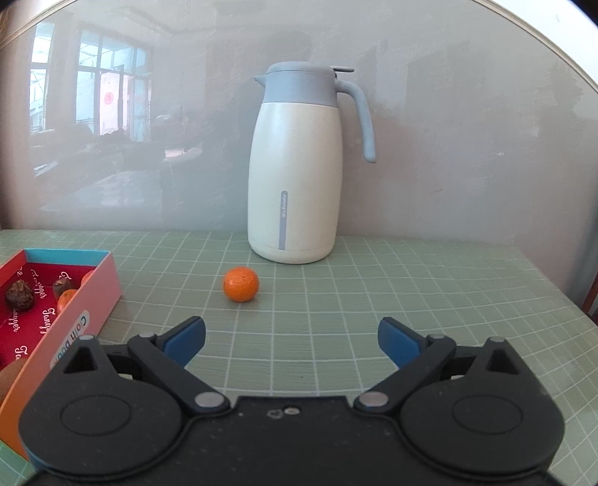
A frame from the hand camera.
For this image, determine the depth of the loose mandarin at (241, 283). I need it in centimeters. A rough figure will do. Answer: 29 centimetres
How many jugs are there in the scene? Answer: There is one jug.
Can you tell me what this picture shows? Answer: A black gripper with blue pads reaches over a green tiled surface holding a cream jug with a grey-blue top, a small orange fruit and an open box with a few items inside.
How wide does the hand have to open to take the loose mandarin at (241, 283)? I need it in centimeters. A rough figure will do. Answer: 4 centimetres
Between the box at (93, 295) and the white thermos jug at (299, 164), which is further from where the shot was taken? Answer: the white thermos jug
